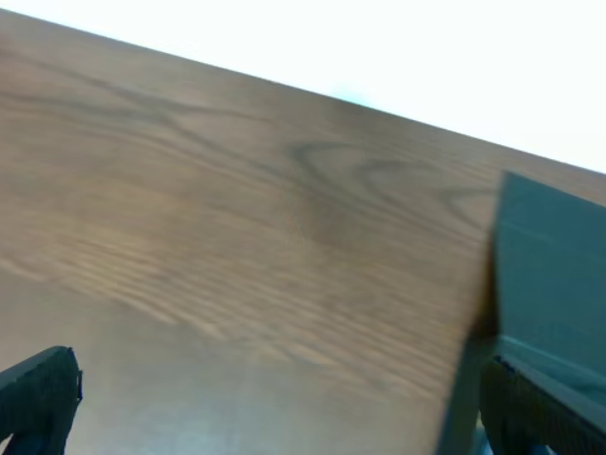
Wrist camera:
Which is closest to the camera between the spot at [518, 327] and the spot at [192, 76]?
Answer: The spot at [518, 327] is in front.
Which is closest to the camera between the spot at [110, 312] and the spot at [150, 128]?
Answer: The spot at [110, 312] is in front.
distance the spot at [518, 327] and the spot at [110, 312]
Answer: About 43.7cm, straight-line.
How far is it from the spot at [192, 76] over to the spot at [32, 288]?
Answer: Roughly 34.7cm in a straight line.
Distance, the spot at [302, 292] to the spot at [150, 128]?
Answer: Roughly 29.9cm.
